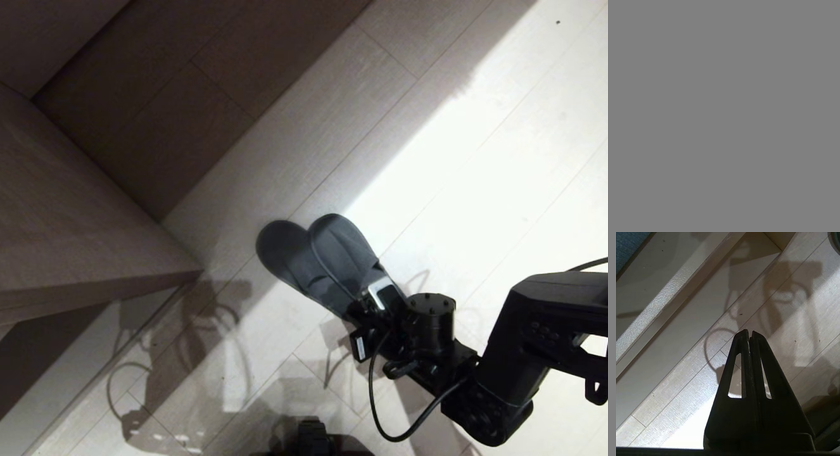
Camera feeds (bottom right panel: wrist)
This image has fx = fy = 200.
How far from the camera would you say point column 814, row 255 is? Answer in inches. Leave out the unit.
19.5

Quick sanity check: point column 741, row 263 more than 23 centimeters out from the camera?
yes

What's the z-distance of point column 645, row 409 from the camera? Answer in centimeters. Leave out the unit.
56.7

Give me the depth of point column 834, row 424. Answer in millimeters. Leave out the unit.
352

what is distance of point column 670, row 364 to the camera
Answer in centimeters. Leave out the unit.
47.0

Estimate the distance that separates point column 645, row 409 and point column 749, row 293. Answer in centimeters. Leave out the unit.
42.8

